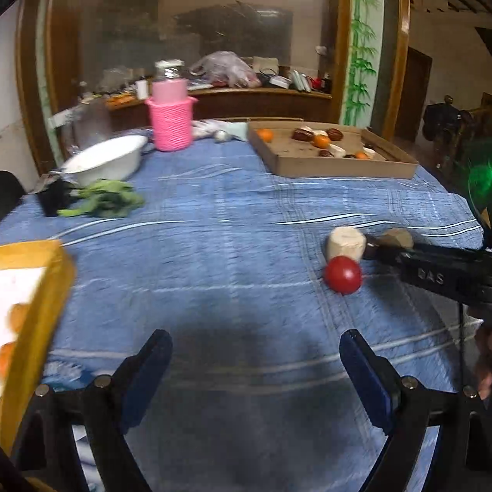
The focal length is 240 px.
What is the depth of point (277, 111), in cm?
71.9
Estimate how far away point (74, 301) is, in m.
0.17
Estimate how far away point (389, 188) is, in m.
0.29
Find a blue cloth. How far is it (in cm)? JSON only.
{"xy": [256, 413], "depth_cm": 12.4}
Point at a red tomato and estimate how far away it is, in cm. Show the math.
Pixel: (342, 273)
Endpoints: (335, 291), (351, 259)
Size in pixels = √((351 − 335)² + (291 − 259)²) = 36 px
Physical size ≈ 2.8 cm
Distance = focal length × physical size ÷ size in pixels = 240 × 2.8 ÷ 36 = 18.7 cm
